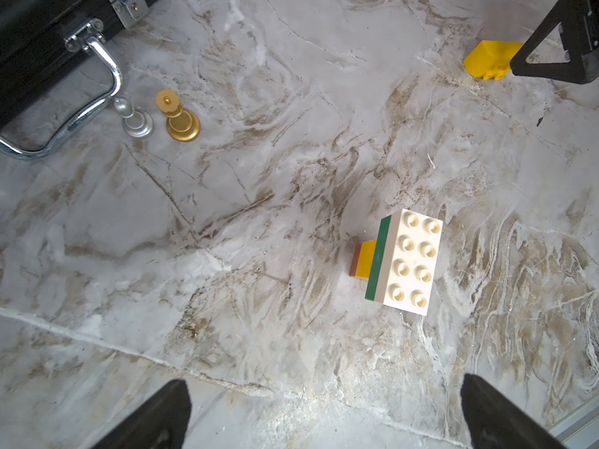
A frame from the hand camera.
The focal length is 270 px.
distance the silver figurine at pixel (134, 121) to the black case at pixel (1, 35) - 3 inches.
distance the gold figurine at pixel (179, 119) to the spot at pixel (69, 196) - 5 inches.
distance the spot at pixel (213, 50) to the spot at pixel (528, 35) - 15 inches.
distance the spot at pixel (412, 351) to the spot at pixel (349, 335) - 3 inches.
